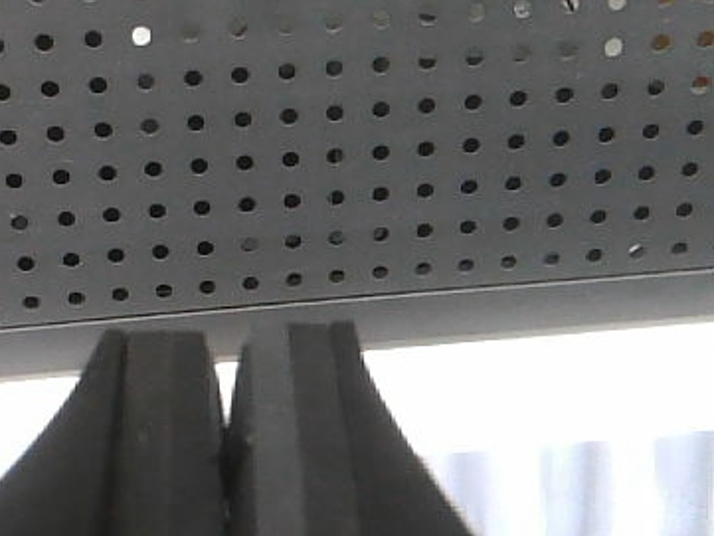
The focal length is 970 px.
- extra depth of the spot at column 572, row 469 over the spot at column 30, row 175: 107.8cm
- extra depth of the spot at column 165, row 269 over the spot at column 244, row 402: 25.4cm
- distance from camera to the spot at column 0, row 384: 35.7cm
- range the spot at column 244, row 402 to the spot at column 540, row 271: 29.3cm
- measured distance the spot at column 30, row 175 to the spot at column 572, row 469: 118.4cm
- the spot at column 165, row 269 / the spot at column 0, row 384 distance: 7.6cm
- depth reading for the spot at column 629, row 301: 39.2cm
